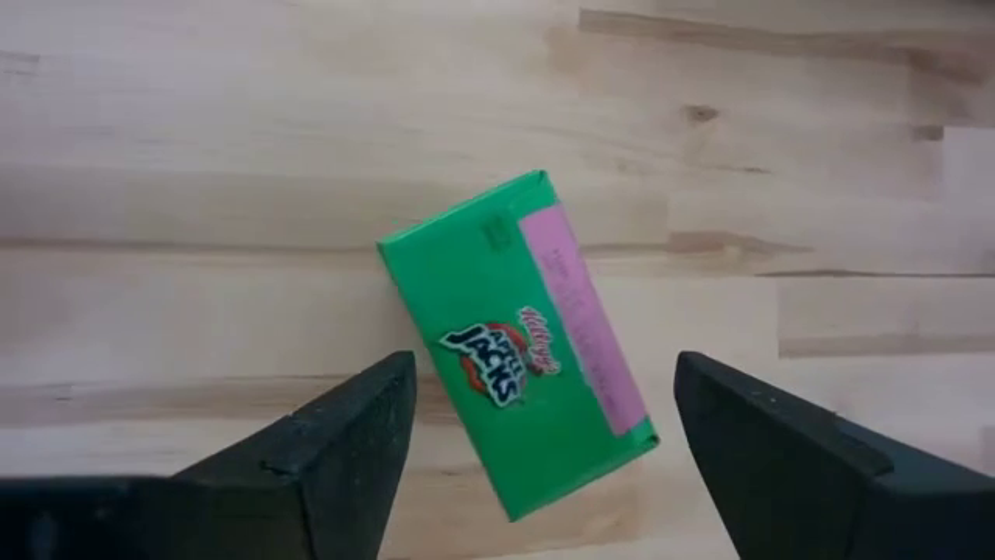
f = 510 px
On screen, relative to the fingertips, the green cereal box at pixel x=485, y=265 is higher.
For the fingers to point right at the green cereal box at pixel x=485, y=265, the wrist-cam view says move up.
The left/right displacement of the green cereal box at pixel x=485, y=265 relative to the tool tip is 14 mm left.
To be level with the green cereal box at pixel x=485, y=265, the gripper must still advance 10 mm.
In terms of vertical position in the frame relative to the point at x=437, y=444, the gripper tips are further up.
